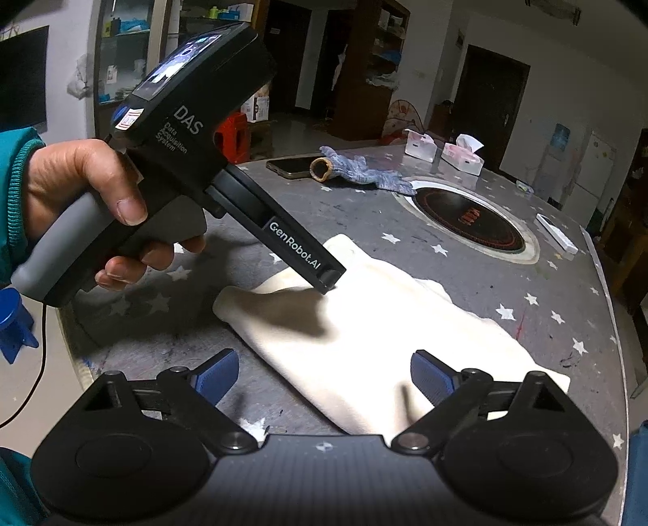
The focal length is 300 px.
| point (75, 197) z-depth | 11.5 cm |
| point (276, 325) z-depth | 20.7 cm |
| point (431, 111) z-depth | 367.4 cm |
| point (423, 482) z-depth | 4.3 cm |
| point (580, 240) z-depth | 61.6 cm |
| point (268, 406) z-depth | 17.7 cm |
